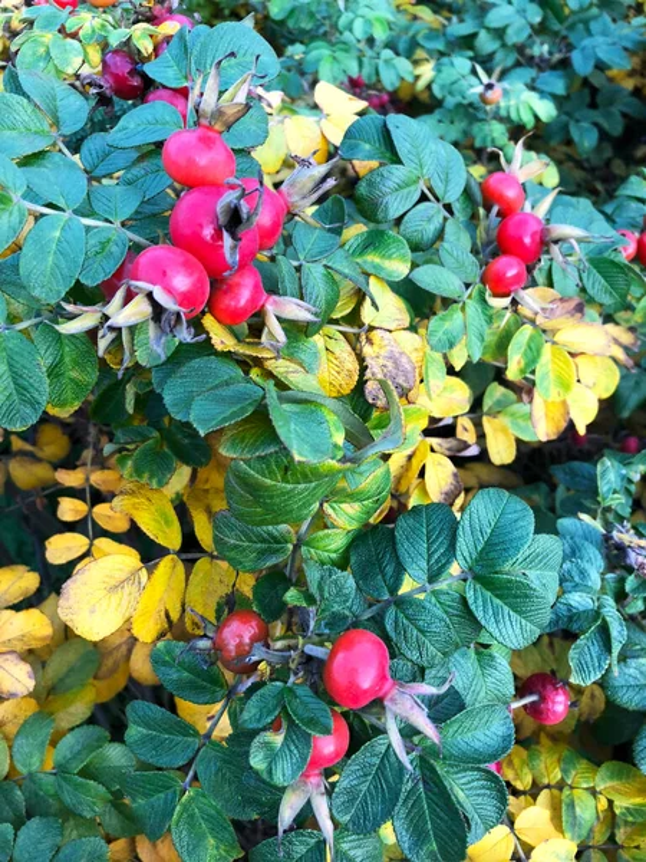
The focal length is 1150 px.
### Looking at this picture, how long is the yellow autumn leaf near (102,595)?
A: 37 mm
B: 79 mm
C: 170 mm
A

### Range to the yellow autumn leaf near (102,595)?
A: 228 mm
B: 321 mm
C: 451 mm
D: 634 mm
C

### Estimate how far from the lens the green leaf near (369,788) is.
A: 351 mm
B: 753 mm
A

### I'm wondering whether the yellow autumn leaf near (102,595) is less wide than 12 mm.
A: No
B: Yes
A

